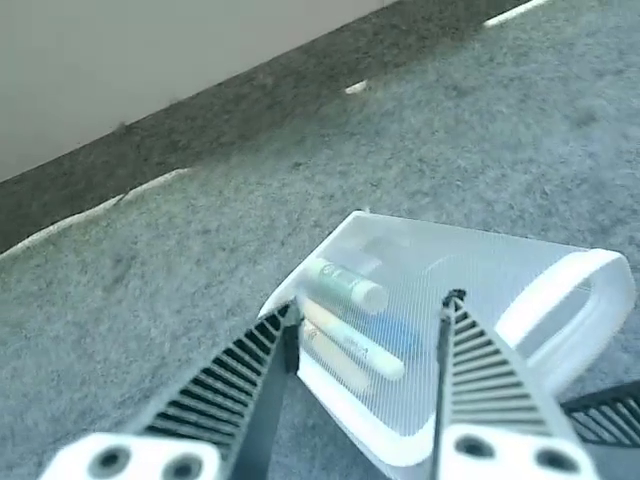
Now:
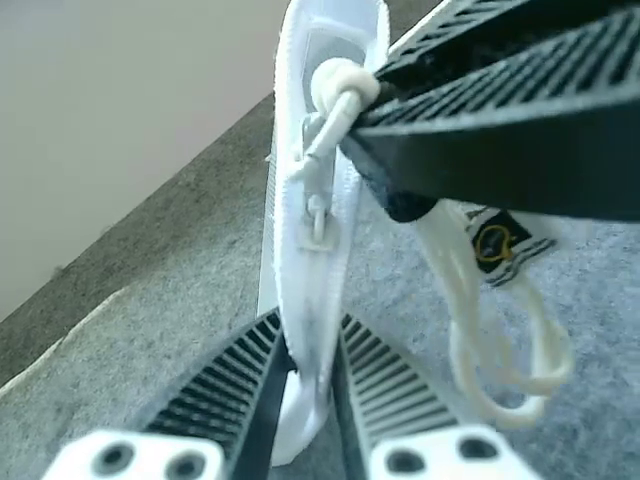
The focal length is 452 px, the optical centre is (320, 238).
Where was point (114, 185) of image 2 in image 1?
[196, 62]
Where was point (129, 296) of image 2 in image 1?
[191, 179]
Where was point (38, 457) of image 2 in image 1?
[95, 294]
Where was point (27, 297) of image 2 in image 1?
[89, 141]
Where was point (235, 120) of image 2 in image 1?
[324, 33]
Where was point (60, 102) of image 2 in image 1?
out of view
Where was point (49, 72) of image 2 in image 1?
out of view
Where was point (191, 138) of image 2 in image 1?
[278, 38]
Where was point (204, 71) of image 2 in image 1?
out of view
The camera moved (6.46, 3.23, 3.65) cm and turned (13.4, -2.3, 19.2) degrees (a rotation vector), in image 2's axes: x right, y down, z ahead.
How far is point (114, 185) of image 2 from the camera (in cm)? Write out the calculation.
In image 1: (196, 62)
Lens distortion: small
Without the rotation = (196, 62) rotated by (-13.4, 2.3, -19.2) degrees = (190, 218)
Parallax in x = 190 - 114 = 76 px
Pixels from centre = 190 - 320 = -130 px
Depth = (focal length * move right - pixels from centre * move ahead) / parallax = (452 * 6.46 - (-130) * 3.65) / 76 = (2919.92 - (-474.5)) / 76 = 3394.42 / 76 = 44.7 cm
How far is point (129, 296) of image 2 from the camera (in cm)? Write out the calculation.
In image 1: (191, 179)
Lens distortion: small
Without the rotation = (191, 179) rotated by (-13.4, 2.3, -19.2) degrees = (215, 326)
Parallax in x = 215 - 129 = 86 px
Pixels from centre = 215 - 320 = -105 px
Depth = (focal length * move right - pixels from centre * move ahead) / parallax = (452 * 6.46 - (-105) * 3.65) / 86 = (2919.92 - (-383.25)) / 86 = 3303.17 / 86 = 38.4 cm
